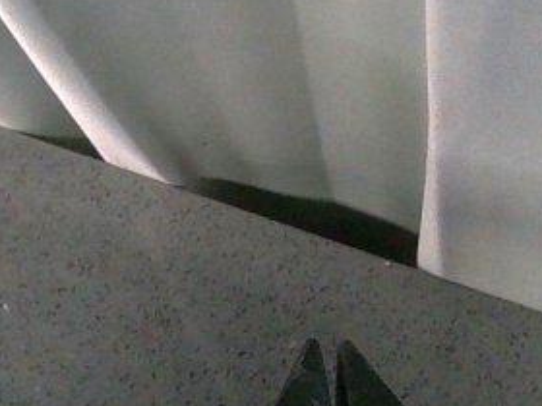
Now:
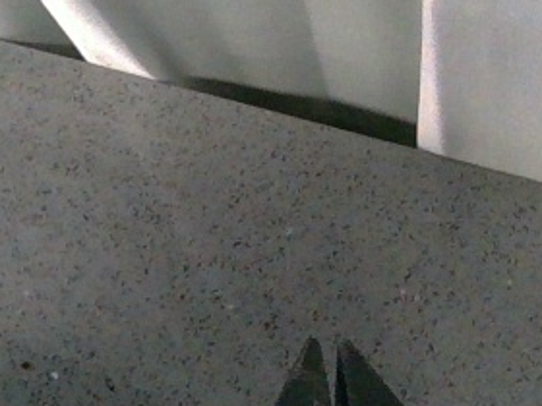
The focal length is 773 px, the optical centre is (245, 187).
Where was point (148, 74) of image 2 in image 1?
[162, 178]
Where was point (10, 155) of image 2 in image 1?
[27, 250]
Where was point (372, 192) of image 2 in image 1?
[373, 309]
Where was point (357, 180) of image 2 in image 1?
[358, 297]
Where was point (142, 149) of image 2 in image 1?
[154, 253]
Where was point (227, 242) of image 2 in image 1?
[232, 351]
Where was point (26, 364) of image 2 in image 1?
out of view
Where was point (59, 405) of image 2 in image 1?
out of view
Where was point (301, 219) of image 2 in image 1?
[304, 332]
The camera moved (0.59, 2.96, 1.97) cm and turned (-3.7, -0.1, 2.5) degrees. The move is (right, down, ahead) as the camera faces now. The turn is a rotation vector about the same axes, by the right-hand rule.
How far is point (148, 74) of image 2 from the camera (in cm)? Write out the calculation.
Same point in image 1: (162, 178)
Lens distortion: small
With the camera's turn undone = (162, 178) rotated by (3.7, 0.1, -2.5) degrees = (162, 132)
Shift in y = 132 − 74 = 58 px
Pixels from centre = 132 − 187 = -55 px
Depth = (focal length × move down − pixels from centre × move ahead) ÷ shift = (773 × 2.96 − (-55) × 1.97) ÷ 58 = (2288.08 − (-108.35)) ÷ 58 = 2396.43 ÷ 58 = 41.3 cm
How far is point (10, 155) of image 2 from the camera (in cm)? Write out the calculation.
Same point in image 1: (27, 250)
Lens distortion: small
With the camera's turn undone = (27, 250) rotated by (3.7, 0.1, -2.5) degrees = (31, 209)
Shift in y = 209 − 155 = 54 px
Pixels from centre = 209 − 187 = 22 px
Depth = (focal length × move down − pixels from centre × move ahead) ÷ shift = (773 × 2.96 − 22 × 1.97) ÷ 54 = (2288.08 − 43.34) ÷ 54 = 2244.74 ÷ 54 = 41.6 cm
